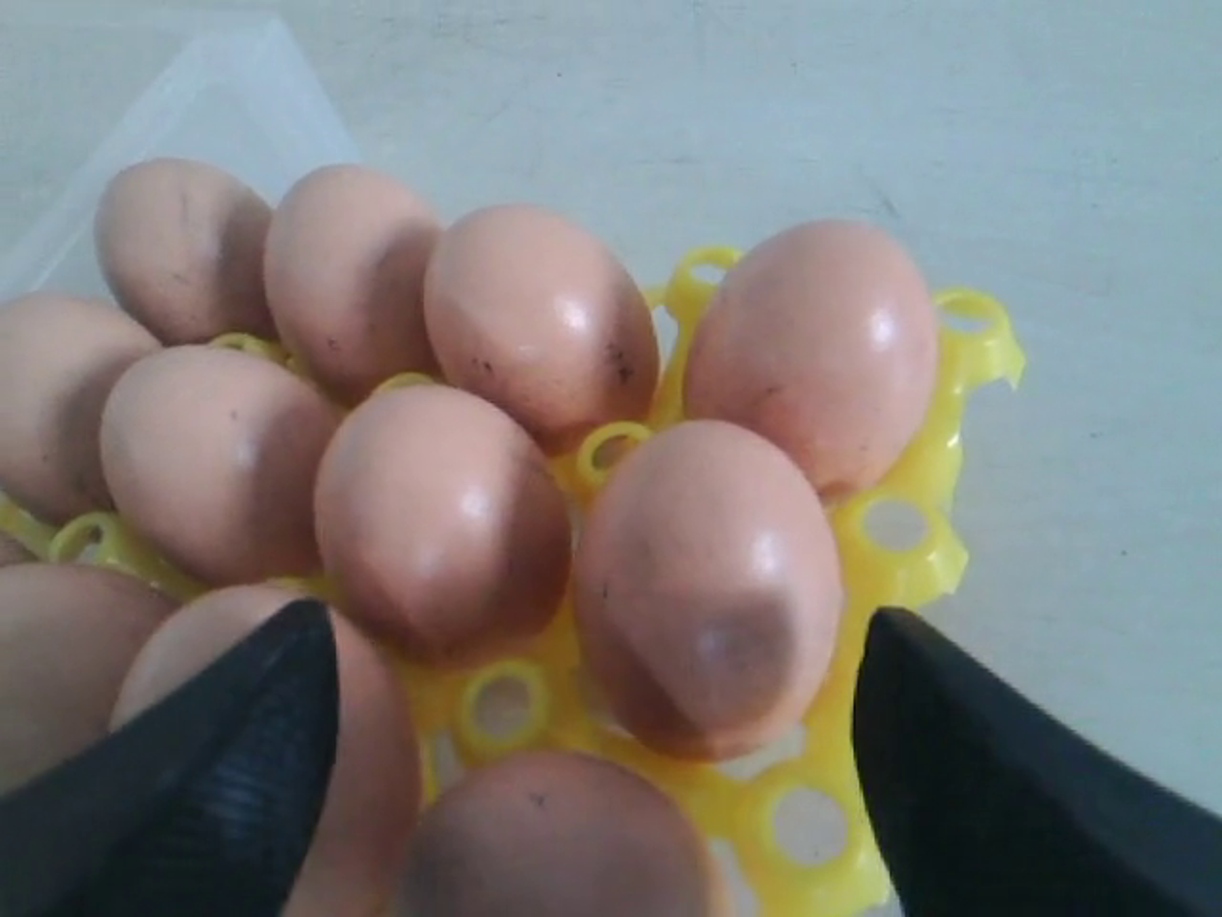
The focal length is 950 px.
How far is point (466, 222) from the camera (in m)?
0.182
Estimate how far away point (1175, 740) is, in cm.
18.0
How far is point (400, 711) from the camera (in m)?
0.139
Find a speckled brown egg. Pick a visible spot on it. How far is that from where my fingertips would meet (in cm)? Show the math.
Where the fingertips would meet: pixel (595, 686), depth ≈ 12.0 cm
Speckled brown egg: pixel (65, 344), depth ≈ 19.5 cm
Forward = object depth − fingertip depth = 19.5 − 12.0 = 7.5 cm
Right of the fingertips ≈ -10.7 cm
Down from the fingertips ≈ -5.0 cm
Straight-line distance = √(forward² + right² + down²) = √(7.5² + (-10.7)² + (-5.0)²) = 14.0 cm
